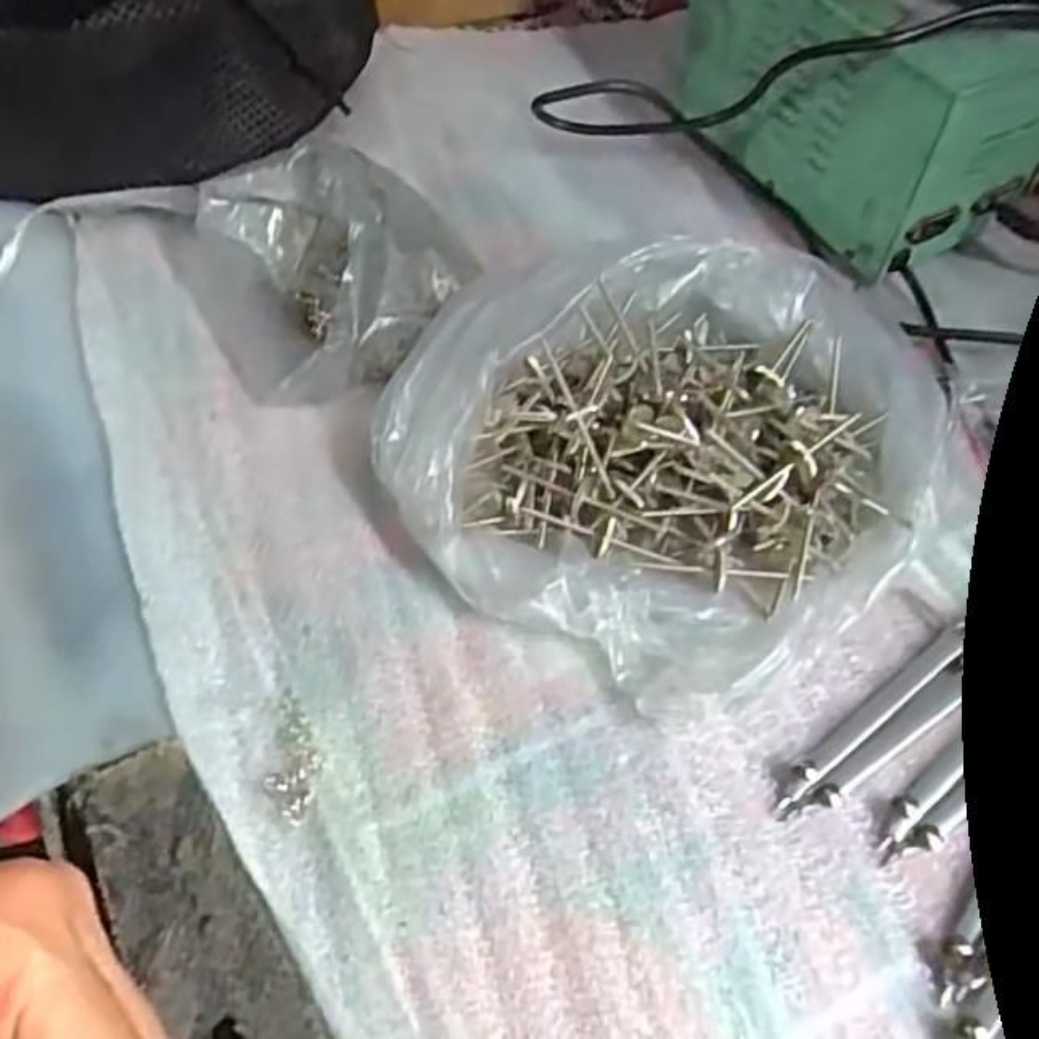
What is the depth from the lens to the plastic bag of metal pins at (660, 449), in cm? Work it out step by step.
Edge pixels: (371, 460), (946, 460)
Real size across the view ≈ 21.0 cm
Size in the image = 946 − 371 = 575 px
Focal length ≈ 980 px
Depth = focal length × real size / size in the image = 980 × 21.0 / 575 = 35.8 cm
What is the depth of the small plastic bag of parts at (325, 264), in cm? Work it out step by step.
Edge pixels: (285, 151), (387, 380)
Real size across the view ≈ 10.4 cm
Size in the image = √((387 − 285)² + (380 − 151)²) = 251 px
Depth = focal length × real size / size in the image = 980 × 10.4 / 251 = 40.6 cm
